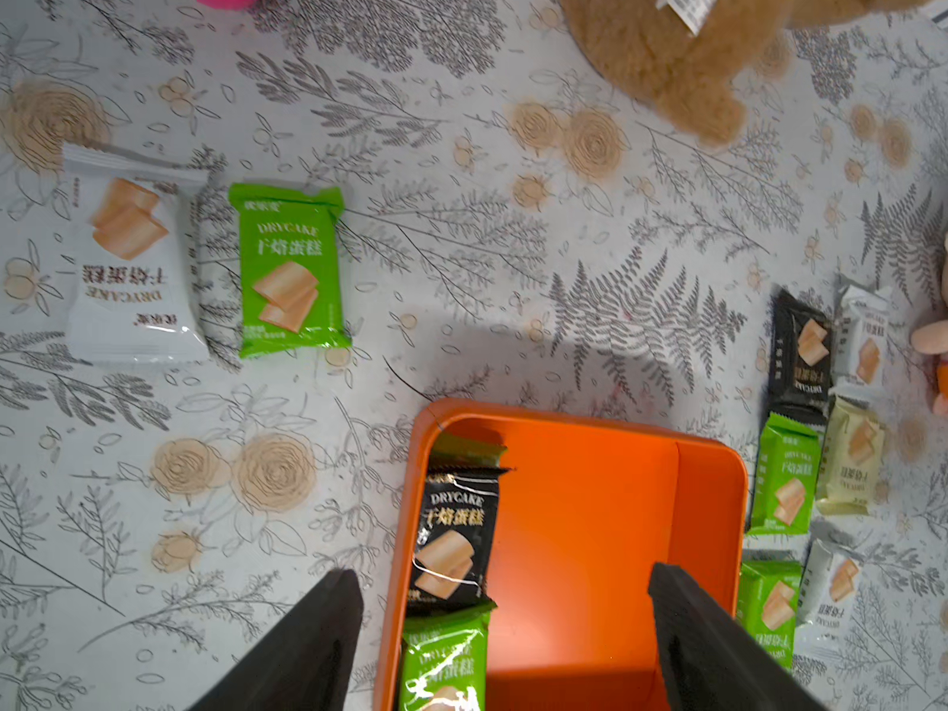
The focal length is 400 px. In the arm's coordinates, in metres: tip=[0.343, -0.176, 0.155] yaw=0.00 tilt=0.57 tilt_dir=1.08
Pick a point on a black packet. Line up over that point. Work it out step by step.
Black packet: pixel (461, 490)
Spot straight below the gripper: (432, 470)
Error right in the picture ≈ 0.015 m
Error up in the picture ≈ -0.010 m
Picture right, in the arm's axes = (cos(yaw), sin(yaw)) = (cos(0.00), sin(0.00)) = (1.000, 0.000)
Picture up, in the arm's axes = (-sin(yaw), cos(yaw)) = (0.000, 1.000)
Move = error right · picture right + error up · picture up = 0.015 · (1.000, 0.000) + (-0.010) · (0.000, 1.000) = (0.015, -0.010) m
Target = tip + move = (0.343, -0.176) + (0.015, -0.010) = (0.358, -0.186) m
Distance to move = √(0.015² + (-0.010)²) = 0.018 m
Lined up before the move (within 0.02 m)? 0.018 < 0.02, so yes
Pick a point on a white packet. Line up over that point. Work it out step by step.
White packet: pixel (133, 317)
Spot straight below the gripper: (432, 470)
Error right in the picture ≈ -0.136 m
Error up in the picture ≈ 0.071 m
Picture right, in the arm's axes = (cos(yaw), sin(yaw)) = (cos(0.00), sin(0.00)) = (1.000, 0.000)
Picture up, in the arm's axes = (-sin(yaw), cos(yaw)) = (0.000, 1.000)
Move = error right · picture right + error up · picture up = -0.136 · (1.000, 0.000) + 0.071 · (0.000, 1.000) = (-0.136, 0.071) m
Target = tip + move = (0.343, -0.176) + (-0.136, 0.071) = (0.207, -0.105) m
Distance to move = √((-0.136)² + 0.071²) = 0.153 m
Lined up before the move (within 0.02 m)? 0.153 ≥ 0.02, so no
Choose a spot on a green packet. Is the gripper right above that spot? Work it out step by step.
Green packet: pixel (287, 220)
Spot straight below the gripper: (432, 470)
Error right in the picture ≈ -0.072 m
Error up in the picture ≈ 0.119 m
Picture right, in the arm's axes = (cos(yaw), sin(yaw)) = (cos(0.00), sin(0.00)) = (1.000, 0.000)
Picture up, in the arm's axes = (-sin(yaw), cos(yaw)) = (0.000, 1.000)
Move = error right · picture right + error up · picture up = -0.072 · (1.000, 0.000) + 0.119 · (0.000, 1.000) = (-0.072, 0.119) m
Target = tip + move = (0.343, -0.176) + (-0.072, 0.119) = (0.271, -0.057) m
Distance to move = √((-0.072)² + 0.119²) = 0.139 m
Lined up (within 0.02 m)? 0.139 ≥ 0.02, so no
